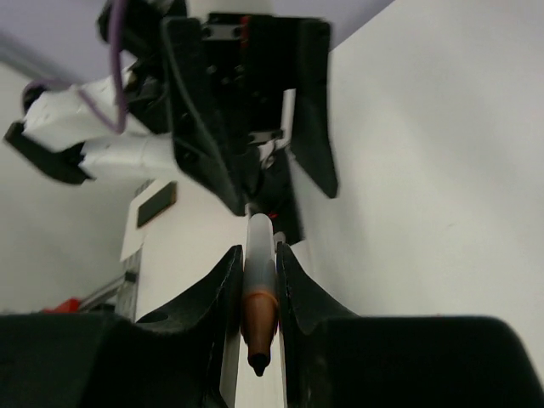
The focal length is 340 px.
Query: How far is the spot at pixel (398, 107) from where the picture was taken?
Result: Approx. 48.3 cm.
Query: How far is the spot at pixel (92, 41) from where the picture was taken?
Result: Approx. 60.6 cm.
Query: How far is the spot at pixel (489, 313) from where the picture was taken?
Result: Approx. 31.5 cm.
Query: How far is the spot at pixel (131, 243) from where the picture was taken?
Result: Approx. 90.3 cm.
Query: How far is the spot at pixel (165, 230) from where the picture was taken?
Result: Approx. 80.7 cm.
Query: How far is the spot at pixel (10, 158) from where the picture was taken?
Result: Approx. 93.3 cm.
